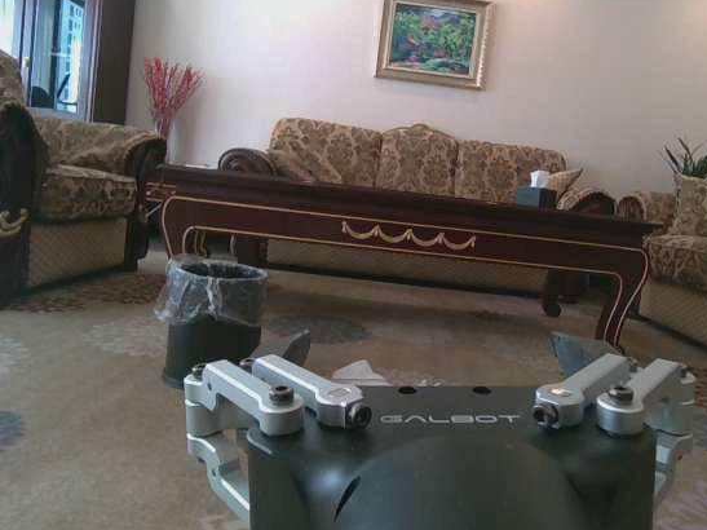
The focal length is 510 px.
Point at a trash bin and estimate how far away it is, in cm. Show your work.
Pixel: (211, 300)
Opposite edges: (158, 318), (260, 331)
Size in pixels = sqrt((260 - 158)^2 + (331 - 318)^2) = 103 px
Physical size ≈ 24.1 cm
Distance = focal length * physical size / size in pixels = 510 * 24.1 / 103 = 119.3 cm
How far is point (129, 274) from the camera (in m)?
2.31
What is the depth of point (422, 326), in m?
1.99
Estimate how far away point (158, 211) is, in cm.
274.2
